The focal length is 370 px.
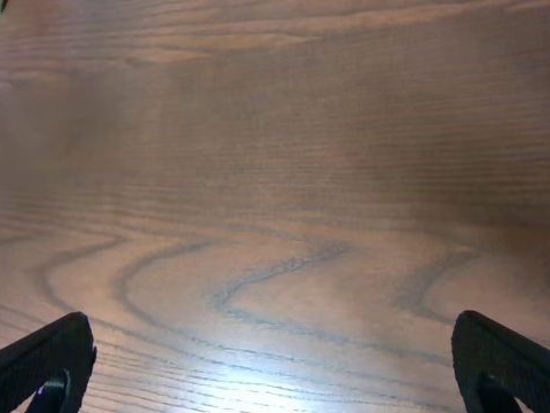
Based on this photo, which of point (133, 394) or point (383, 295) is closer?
point (383, 295)

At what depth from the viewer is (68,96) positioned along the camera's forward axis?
395 millimetres

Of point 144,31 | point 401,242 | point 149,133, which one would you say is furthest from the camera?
point 144,31

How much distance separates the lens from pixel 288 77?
1.035 feet

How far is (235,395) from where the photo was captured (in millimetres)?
264

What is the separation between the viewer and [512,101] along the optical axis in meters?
0.256

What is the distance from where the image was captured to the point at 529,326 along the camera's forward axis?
22.2cm

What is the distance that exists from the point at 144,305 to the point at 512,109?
31.1 cm

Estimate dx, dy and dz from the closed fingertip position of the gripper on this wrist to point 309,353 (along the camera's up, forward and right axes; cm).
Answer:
(-6.7, 16.0, 2.6)

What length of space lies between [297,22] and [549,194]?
236mm

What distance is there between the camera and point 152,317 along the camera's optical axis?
299mm

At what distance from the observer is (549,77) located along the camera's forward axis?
252mm

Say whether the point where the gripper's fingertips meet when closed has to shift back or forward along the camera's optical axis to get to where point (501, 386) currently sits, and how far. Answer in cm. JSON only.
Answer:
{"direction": "back", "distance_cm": 1.9}

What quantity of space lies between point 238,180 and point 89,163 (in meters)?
0.164

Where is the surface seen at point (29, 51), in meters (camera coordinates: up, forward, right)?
(0.188, 0.437, -0.297)

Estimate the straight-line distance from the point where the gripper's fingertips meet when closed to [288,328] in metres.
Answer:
0.177

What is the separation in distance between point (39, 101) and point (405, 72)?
38.5 cm

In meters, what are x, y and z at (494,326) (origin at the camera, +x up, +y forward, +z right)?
(-0.027, 0.084, 0.049)

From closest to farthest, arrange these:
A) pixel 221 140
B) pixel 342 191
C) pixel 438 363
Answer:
pixel 438 363 → pixel 342 191 → pixel 221 140

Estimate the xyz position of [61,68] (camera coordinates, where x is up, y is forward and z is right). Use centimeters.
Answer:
(15.6, 41.1, -24.2)

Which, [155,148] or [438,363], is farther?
[155,148]

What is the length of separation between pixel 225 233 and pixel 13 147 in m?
0.286

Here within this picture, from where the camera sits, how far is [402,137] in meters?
0.273

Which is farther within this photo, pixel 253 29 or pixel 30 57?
pixel 30 57

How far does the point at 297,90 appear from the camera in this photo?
0.310 meters

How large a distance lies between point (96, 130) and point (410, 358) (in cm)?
34.4

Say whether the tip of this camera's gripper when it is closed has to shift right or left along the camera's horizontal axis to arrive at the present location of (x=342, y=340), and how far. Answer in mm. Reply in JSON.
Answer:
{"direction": "right", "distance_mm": 48}
